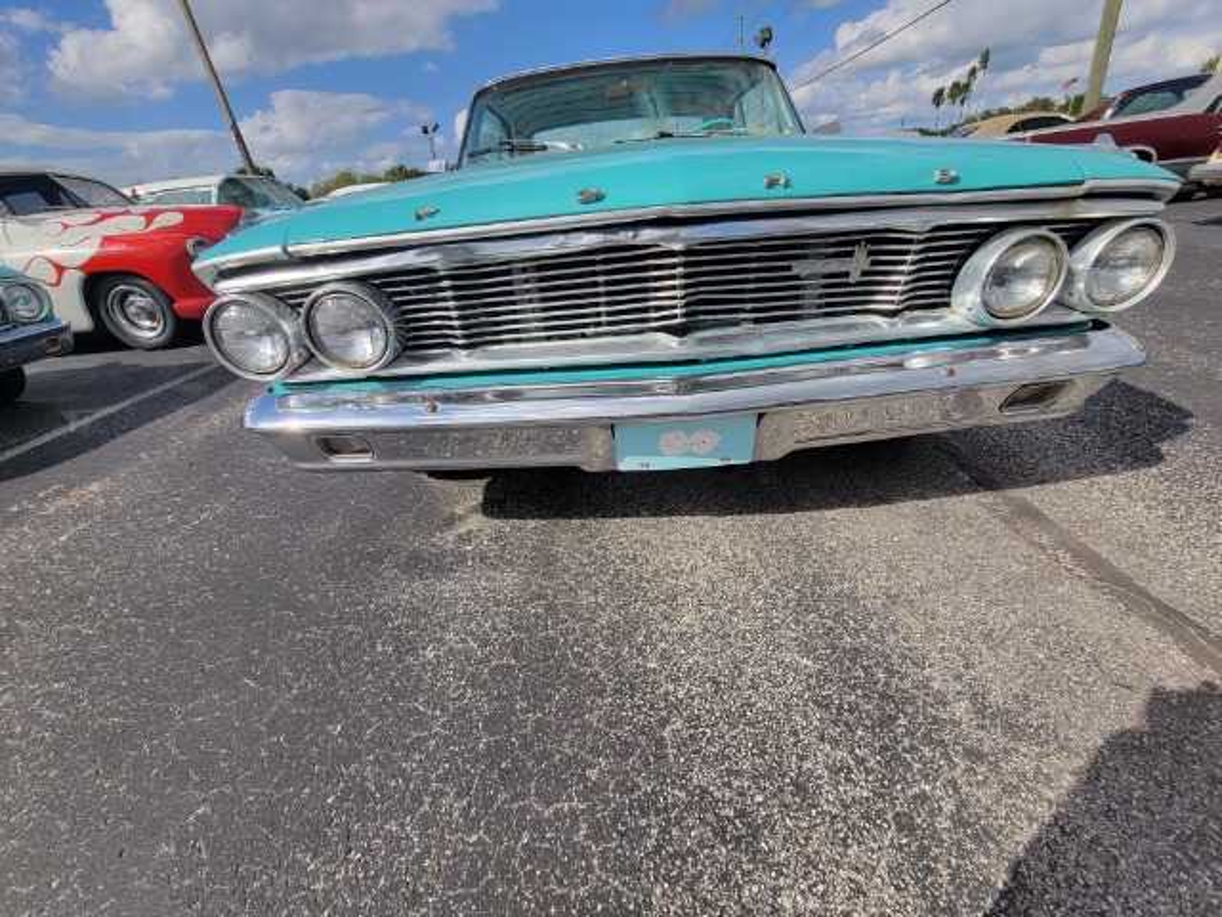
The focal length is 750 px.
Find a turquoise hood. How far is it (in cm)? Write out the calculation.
Pixel: (686, 182)
Edge pixels: (205, 258), (1167, 174)
Size in pixels = sqrt((1167 - 205)^2 + (258 - 174)^2) = 966 px
True size ≈ 195.9 cm
Depth = focal length * true size / size in pixels = 750 * 195.9 / 966 = 152.1 cm
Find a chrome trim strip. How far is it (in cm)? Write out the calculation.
Pixel: (736, 211)
Edge pixels: (201, 264), (1179, 188)
Size in pixels = sqrt((1179 - 201)^2 + (264 - 188)^2) = 981 px
True size ≈ 197.3 cm
Depth = focal length * true size / size in pixels = 750 * 197.3 / 981 = 150.8 cm
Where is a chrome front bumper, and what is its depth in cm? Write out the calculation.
Pixel: (703, 394)
Edge pixels: (245, 425), (1138, 363)
Size in pixels = sqrt((1138 - 245)^2 + (425 - 363)^2) = 895 px
True size ≈ 188.2 cm
Depth = focal length * true size / size in pixels = 750 * 188.2 / 895 = 157.7 cm
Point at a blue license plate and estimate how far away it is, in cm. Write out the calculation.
Pixel: (684, 444)
Edge pixels: (615, 449), (755, 438)
Size in pixels = sqrt((755 - 615)^2 + (449 - 438)^2) = 140 px
True size ≈ 29.6 cm
Depth = focal length * true size / size in pixels = 750 * 29.6 / 140 = 158.6 cm
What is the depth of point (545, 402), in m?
1.543
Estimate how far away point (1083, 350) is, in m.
1.585
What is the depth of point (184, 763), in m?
1.428
